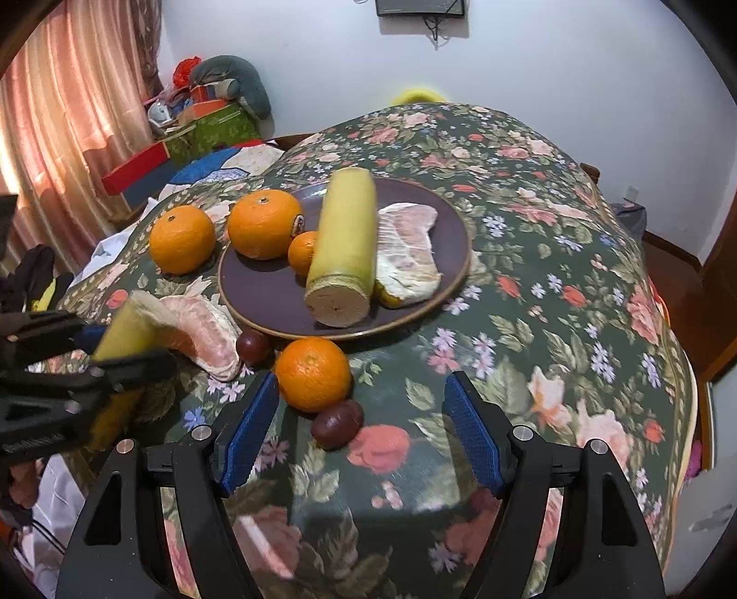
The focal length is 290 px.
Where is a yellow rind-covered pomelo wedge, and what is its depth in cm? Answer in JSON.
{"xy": [343, 240], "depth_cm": 14.9}
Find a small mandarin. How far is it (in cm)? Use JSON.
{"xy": [303, 251], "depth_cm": 18.0}
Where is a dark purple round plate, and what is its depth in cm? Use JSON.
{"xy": [267, 295], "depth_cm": 19.2}
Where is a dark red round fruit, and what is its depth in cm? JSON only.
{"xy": [337, 424], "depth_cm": 11.7}
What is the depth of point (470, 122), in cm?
45.9
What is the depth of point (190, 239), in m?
0.203
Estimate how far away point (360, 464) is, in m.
0.114
